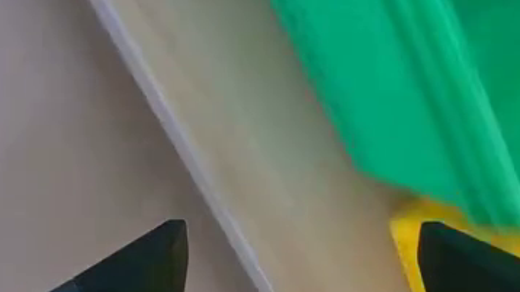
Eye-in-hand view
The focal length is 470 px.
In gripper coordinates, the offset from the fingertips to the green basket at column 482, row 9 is 3.5 inches to the right, 1.8 inches up and 5.0 inches forward.
